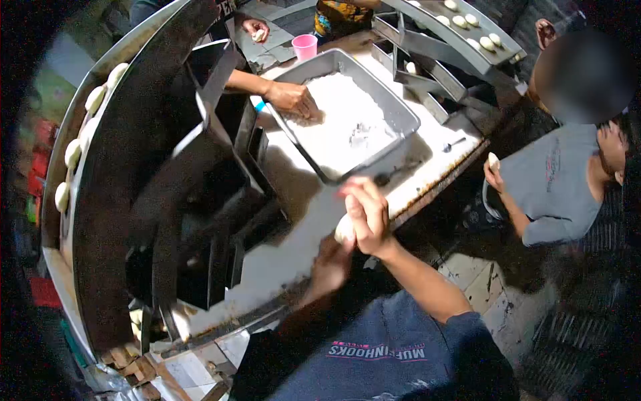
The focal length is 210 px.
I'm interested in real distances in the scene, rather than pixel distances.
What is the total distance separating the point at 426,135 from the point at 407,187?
20.5cm

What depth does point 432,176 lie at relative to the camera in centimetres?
57.2

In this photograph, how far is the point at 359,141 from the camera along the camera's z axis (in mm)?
596

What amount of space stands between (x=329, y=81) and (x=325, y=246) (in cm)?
54.4

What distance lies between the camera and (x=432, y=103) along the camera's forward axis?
23.39 inches

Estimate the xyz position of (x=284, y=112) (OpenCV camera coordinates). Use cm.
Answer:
(-12.4, -24.7, 55.4)

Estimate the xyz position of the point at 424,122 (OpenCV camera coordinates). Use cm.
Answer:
(33.7, -25.9, 61.7)

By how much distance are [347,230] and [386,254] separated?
3.19 inches

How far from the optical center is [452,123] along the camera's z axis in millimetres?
593

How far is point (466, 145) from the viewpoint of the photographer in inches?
23.05

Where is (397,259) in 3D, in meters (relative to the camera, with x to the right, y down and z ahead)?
(0.117, 0.103, 0.317)

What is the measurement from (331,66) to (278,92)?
27.6 cm

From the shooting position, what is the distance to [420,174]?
579 millimetres

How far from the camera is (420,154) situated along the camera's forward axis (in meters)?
0.588

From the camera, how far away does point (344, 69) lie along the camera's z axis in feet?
1.951

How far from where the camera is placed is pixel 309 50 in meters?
0.553
